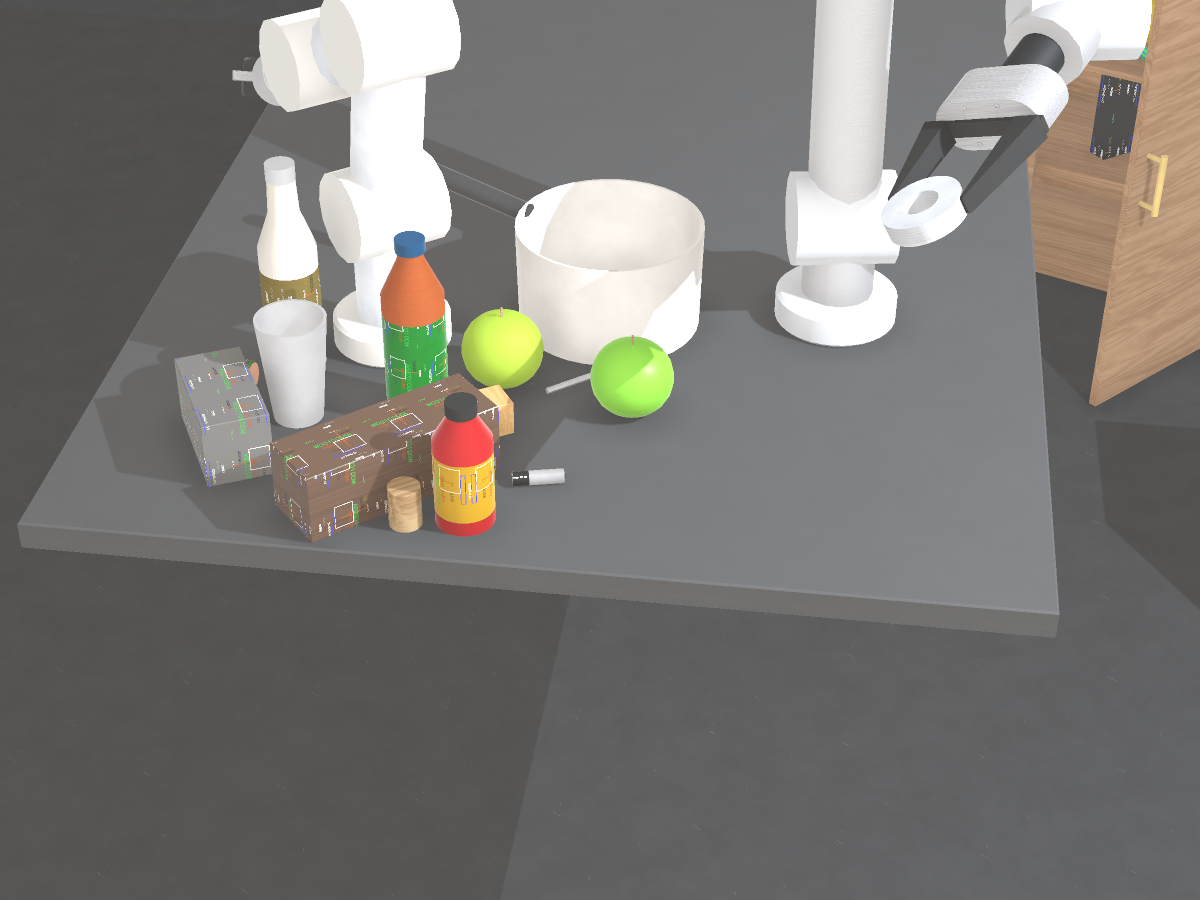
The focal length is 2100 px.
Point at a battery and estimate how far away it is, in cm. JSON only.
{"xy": [538, 477], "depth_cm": 201.1}
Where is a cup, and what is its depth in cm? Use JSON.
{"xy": [293, 359], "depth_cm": 204.1}
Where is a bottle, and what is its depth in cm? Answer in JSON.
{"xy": [463, 469], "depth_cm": 191.0}
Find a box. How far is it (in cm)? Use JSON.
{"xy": [365, 458], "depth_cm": 193.2}
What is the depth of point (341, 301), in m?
2.230
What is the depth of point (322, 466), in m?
1.919
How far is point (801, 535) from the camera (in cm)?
195.7
